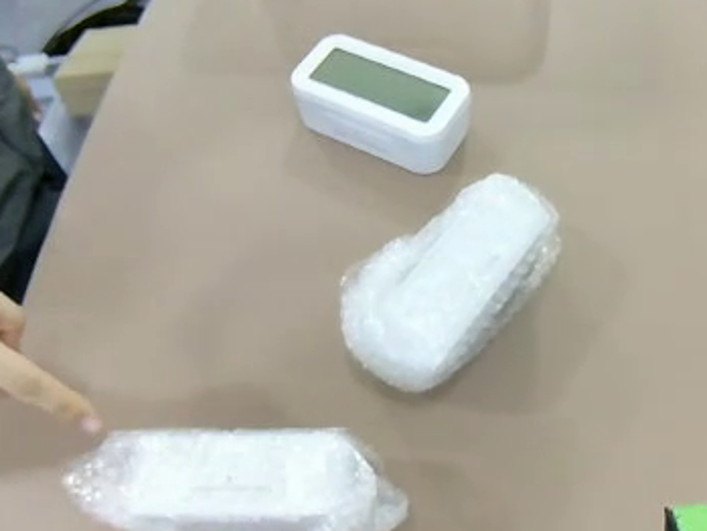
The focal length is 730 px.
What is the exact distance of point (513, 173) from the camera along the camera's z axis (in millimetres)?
566

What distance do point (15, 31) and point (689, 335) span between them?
2.369m

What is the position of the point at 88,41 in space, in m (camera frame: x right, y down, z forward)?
(-0.686, -0.575, 1.750)

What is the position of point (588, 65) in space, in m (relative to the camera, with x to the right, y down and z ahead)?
(0.203, -0.180, 0.613)

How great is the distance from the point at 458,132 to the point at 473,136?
0.024 meters

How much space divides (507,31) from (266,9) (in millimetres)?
234

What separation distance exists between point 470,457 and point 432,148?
0.228 meters

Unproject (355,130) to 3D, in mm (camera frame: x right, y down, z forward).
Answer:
(0, -106, 574)

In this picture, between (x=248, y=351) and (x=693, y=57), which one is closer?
(x=248, y=351)

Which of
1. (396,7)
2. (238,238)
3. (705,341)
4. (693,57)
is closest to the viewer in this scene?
(705,341)

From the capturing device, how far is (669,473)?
43.6 centimetres

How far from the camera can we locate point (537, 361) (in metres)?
0.488

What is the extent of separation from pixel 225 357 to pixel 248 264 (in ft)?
0.247

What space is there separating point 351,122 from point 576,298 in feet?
0.717

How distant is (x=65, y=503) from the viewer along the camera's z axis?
48.0 centimetres

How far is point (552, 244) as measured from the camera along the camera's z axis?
0.511m

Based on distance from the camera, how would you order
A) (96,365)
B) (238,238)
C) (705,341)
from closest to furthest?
(705,341) < (96,365) < (238,238)

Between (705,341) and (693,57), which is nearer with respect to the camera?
(705,341)

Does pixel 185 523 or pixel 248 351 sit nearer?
pixel 185 523

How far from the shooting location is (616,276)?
0.511 m

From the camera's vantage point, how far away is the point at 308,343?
0.516 m

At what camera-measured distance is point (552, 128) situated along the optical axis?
0.582 meters

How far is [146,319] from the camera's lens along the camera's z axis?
0.542 meters
